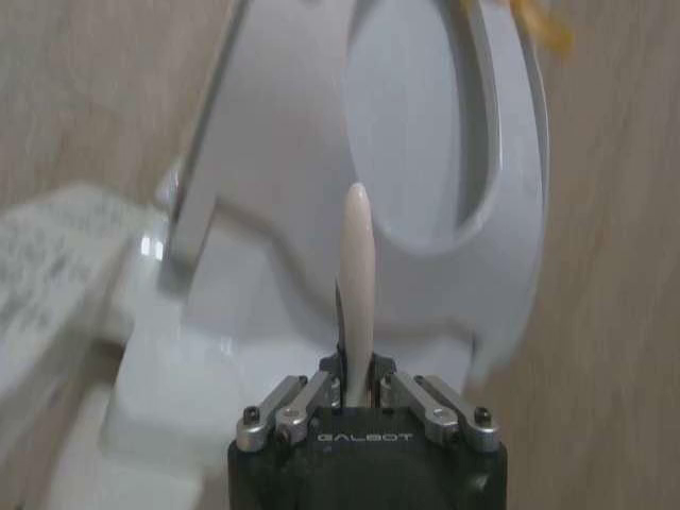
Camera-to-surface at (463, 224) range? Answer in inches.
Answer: 15.7 in
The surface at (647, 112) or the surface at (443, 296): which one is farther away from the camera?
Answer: the surface at (647, 112)
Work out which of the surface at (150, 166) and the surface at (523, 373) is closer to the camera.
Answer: the surface at (150, 166)
